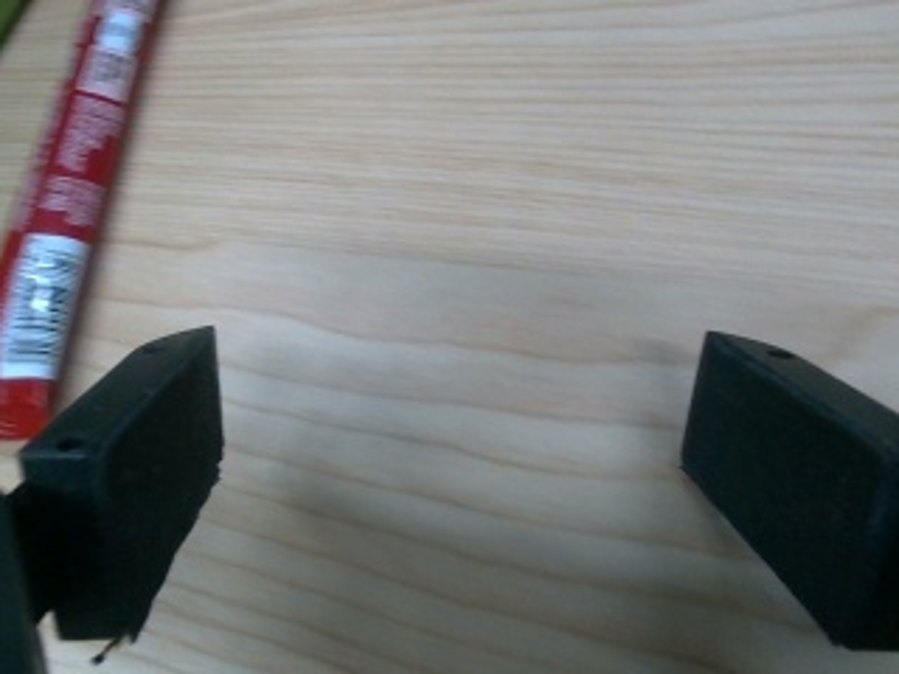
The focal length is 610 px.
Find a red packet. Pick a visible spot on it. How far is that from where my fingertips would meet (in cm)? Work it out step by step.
Where the fingertips would meet: pixel (440, 372), depth ≈ 11.2 cm
Red packet: pixel (1, 400), depth ≈ 12.0 cm
Forward = object depth − fingertip depth = 12.0 − 11.2 = 0.8 cm
Right of the fingertips ≈ -8.6 cm
Down from the fingertips ≈ 0.6 cm
Straight-line distance = √(forward² + right² + down²) = √(0.8² + (-8.6)² + 0.6²) = 8.7 cm
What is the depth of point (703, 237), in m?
0.123
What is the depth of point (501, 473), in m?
0.109
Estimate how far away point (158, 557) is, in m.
0.076
